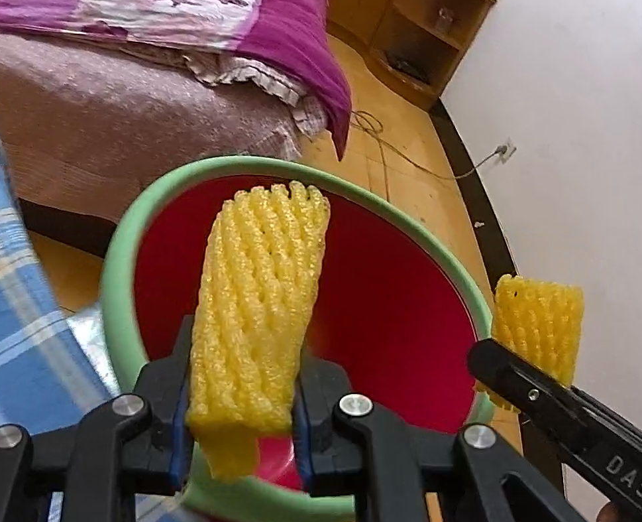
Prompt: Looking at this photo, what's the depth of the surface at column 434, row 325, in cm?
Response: about 30.7 cm

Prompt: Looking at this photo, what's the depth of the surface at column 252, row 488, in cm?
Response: about 15.0 cm

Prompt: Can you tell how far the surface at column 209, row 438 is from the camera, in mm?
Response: about 81 mm

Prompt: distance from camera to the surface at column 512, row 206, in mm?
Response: about 1407 mm

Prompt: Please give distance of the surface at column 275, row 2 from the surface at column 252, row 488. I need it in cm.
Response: about 93.7 cm

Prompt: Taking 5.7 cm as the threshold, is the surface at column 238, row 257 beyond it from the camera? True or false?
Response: true

